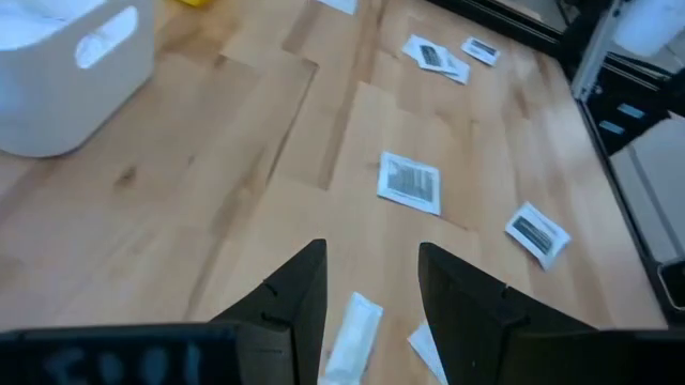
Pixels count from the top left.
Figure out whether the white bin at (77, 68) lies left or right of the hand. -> left
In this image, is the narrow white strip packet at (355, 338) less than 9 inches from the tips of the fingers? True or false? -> true
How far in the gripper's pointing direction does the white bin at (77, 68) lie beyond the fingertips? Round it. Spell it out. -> four inches
